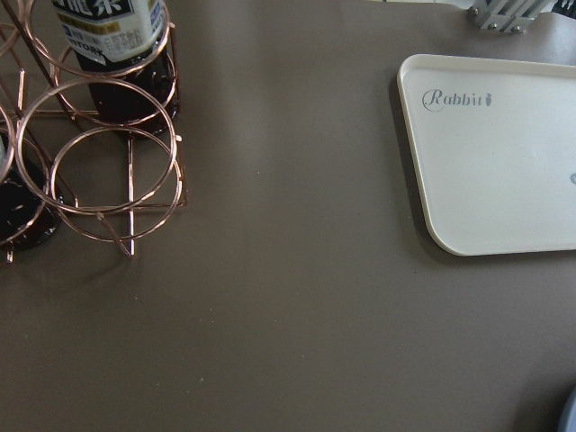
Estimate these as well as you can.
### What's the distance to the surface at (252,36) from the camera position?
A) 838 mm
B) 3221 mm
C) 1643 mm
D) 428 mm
D) 428 mm

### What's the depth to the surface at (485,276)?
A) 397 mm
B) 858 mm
A) 397 mm

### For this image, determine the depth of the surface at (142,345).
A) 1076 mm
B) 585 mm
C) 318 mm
C) 318 mm

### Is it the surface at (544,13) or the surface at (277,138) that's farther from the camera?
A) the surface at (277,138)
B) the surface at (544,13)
B) the surface at (544,13)

